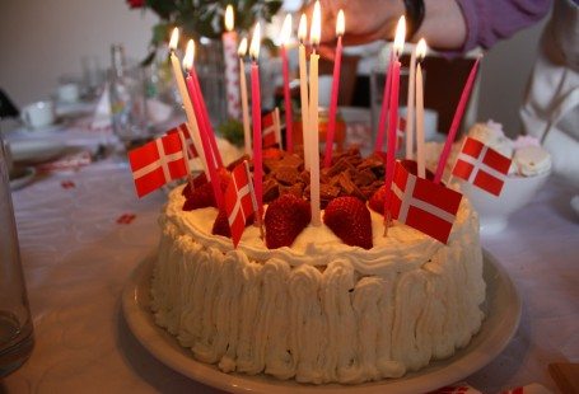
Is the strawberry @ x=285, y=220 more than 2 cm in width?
Yep

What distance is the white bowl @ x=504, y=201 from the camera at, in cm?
The range from the camera to the white bowl @ x=504, y=201 is 87.0 cm.

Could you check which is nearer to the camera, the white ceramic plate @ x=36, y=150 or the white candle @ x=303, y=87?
Of the white ceramic plate @ x=36, y=150 and the white candle @ x=303, y=87, nearest the camera position is the white candle.

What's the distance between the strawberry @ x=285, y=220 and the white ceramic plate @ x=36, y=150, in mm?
Between the strawberry @ x=285, y=220 and the white ceramic plate @ x=36, y=150, the distance is 669 mm.

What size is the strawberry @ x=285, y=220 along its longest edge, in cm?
From one end to the other, the strawberry @ x=285, y=220 is roughly 4.5 cm.

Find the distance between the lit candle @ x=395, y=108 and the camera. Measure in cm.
Relative to the camera, the lit candle @ x=395, y=108 sits at a depth of 68.8 cm.

